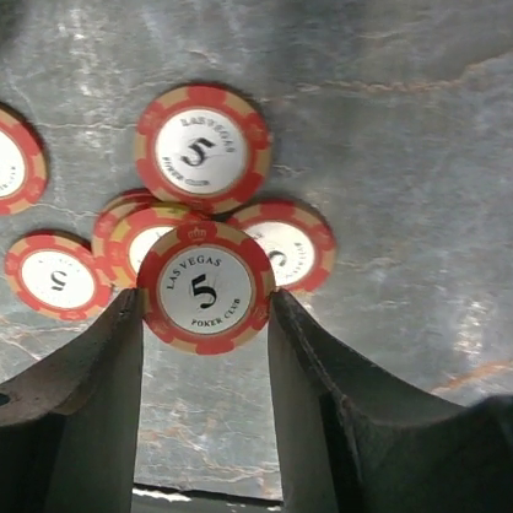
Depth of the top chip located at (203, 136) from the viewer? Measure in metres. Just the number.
0.15
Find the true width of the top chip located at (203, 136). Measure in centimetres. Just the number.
4
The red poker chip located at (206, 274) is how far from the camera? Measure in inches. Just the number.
6
